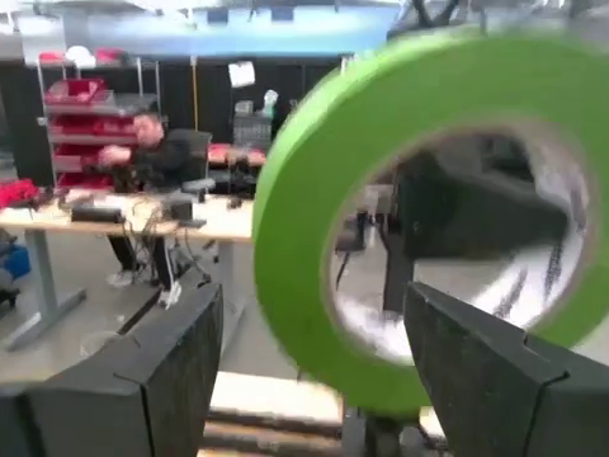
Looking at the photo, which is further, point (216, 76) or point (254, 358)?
point (216, 76)

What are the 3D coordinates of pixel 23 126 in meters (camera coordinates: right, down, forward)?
(-3.268, -1.188, 4.557)

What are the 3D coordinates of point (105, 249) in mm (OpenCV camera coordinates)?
(-1850, 196, 3704)

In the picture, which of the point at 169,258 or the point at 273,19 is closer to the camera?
the point at 169,258

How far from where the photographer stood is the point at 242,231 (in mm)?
1951

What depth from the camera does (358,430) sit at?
2.164ft

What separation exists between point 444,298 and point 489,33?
0.061 metres

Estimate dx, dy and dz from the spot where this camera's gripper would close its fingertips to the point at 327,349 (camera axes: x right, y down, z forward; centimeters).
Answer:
(0.3, 1.6, 1.3)

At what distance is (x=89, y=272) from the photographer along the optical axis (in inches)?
127.67

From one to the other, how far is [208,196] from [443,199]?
8.034 feet

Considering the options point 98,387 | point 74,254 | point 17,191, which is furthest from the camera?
point 74,254

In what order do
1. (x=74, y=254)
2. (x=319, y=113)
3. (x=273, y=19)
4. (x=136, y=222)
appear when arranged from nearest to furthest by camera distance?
(x=319, y=113)
(x=136, y=222)
(x=74, y=254)
(x=273, y=19)

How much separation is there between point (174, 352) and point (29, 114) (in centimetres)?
561.9

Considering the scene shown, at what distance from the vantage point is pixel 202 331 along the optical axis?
8.4cm

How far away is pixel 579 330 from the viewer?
13.9cm

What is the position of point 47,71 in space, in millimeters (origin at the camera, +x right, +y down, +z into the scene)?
(-2892, -1764, 4432)

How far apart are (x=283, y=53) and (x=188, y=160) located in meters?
2.326

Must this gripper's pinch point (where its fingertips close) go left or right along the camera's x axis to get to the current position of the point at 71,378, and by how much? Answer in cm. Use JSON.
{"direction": "left", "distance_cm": 3.7}

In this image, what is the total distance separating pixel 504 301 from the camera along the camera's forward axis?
0.483 feet

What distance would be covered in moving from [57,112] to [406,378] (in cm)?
523.6

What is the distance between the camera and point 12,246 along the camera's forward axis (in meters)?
3.079

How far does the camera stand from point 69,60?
4.372 meters

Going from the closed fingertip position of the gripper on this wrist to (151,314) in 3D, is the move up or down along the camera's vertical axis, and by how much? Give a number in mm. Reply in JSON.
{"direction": "down", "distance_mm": 556}

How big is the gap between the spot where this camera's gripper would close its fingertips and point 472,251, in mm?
94

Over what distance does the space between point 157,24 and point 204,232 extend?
3.703 meters

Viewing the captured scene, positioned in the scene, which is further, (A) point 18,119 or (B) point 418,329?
(A) point 18,119

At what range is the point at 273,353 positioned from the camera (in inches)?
93.95
